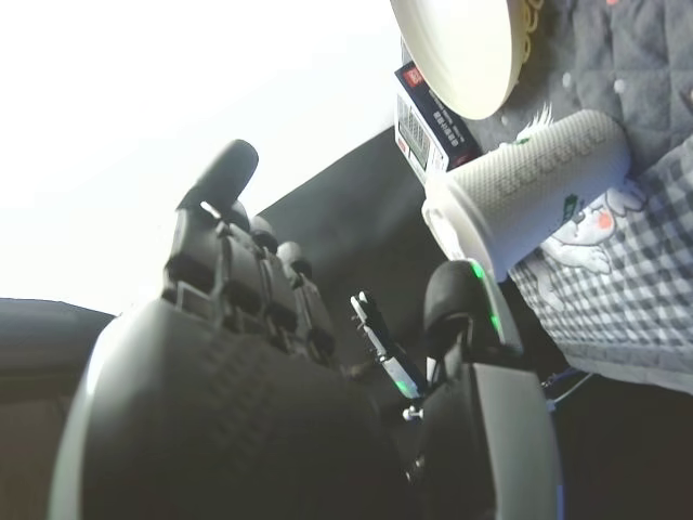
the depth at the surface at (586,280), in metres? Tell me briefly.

The camera is 0.346 m from the surface at (586,280).

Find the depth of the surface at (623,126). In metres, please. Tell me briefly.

Its depth is about 0.206 m.

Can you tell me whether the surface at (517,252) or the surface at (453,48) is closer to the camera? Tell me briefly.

The surface at (517,252), by the look of it.

